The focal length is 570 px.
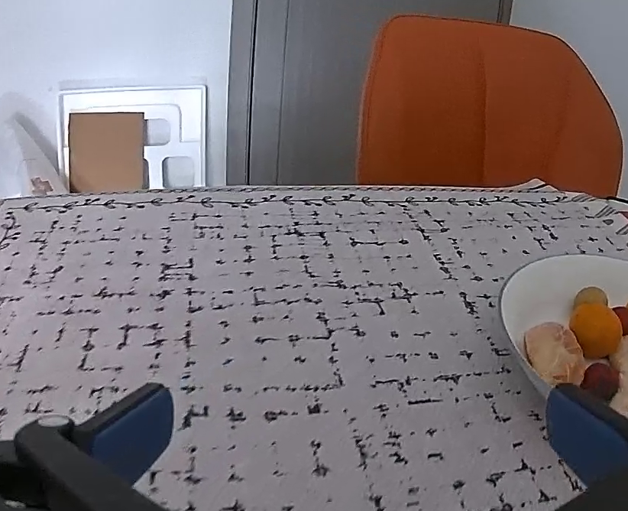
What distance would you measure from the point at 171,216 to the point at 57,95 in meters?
1.377

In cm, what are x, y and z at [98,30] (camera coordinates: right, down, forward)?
(-66.2, -67.4, 154.3)

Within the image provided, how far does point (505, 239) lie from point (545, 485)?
274 millimetres

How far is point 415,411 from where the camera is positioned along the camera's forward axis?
12.59 inches

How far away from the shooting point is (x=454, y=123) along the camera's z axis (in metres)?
0.832

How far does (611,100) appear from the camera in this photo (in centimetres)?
125.4

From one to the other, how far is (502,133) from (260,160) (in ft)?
3.514

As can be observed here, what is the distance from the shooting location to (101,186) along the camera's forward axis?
1.705 m

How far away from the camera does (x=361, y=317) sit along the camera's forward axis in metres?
0.389

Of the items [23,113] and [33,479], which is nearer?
[33,479]

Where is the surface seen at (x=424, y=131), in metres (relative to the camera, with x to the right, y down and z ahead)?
(0.157, -0.178, 0.794)

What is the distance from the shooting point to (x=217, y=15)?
1.588 metres

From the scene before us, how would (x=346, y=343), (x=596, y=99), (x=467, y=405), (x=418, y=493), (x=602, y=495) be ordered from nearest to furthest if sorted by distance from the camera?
1. (x=602, y=495)
2. (x=418, y=493)
3. (x=467, y=405)
4. (x=346, y=343)
5. (x=596, y=99)

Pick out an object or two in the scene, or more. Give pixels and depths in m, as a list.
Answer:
- white plate (529,294): 0.383 m

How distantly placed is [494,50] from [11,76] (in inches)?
57.32

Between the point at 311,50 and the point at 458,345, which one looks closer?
the point at 458,345

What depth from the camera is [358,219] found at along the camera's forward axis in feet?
1.721

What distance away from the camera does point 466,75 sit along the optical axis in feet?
2.735
